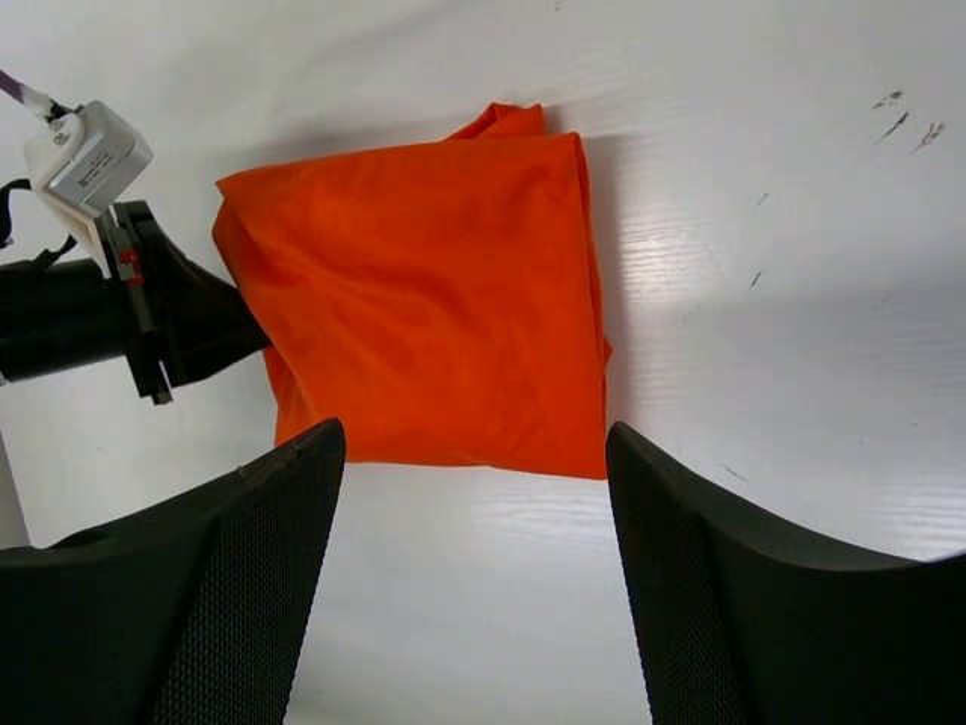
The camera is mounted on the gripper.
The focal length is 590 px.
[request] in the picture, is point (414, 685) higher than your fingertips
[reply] No.
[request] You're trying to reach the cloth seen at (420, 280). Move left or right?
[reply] Looks like left.
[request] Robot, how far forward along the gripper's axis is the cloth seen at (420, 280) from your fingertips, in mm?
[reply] 150 mm forward.
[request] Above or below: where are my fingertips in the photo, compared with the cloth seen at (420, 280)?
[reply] In the photo, the fingertips are below the cloth seen at (420, 280).
